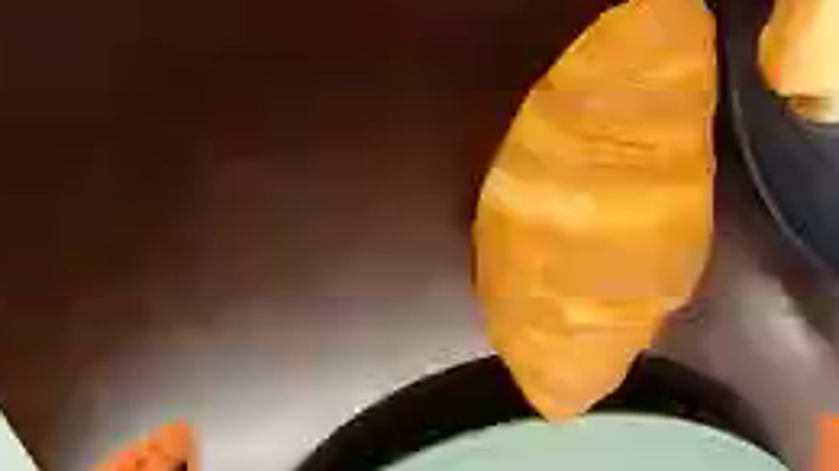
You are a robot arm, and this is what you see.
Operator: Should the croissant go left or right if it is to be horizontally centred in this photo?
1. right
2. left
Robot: 2
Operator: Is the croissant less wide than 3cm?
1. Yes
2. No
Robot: 2
